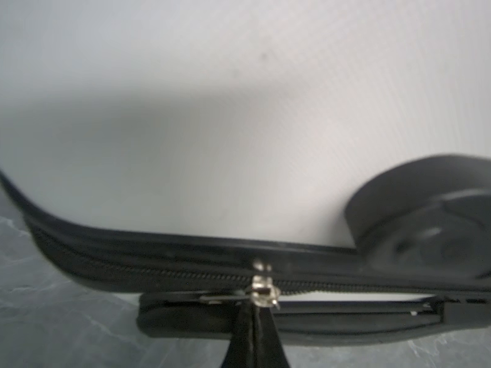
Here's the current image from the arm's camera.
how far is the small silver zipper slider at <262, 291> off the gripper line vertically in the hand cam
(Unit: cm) 1.9cm up.
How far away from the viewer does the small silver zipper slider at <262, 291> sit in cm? Approximately 7.8cm.
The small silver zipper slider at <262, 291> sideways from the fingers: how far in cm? 0.2cm right.
